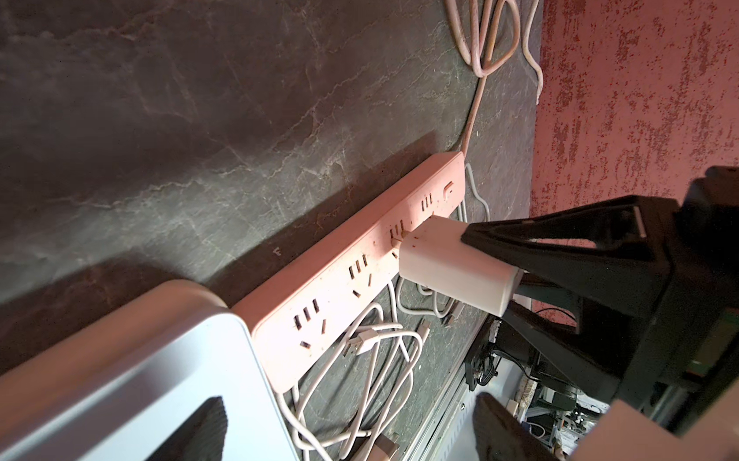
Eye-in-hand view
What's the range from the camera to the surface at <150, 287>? 11.5 cm
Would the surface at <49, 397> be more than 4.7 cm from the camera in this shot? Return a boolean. True
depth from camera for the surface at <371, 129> 21.2 cm
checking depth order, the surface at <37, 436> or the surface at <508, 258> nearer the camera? The surface at <37, 436>
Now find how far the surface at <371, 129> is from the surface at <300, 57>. 6.8 cm
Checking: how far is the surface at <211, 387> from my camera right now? 10.7 cm
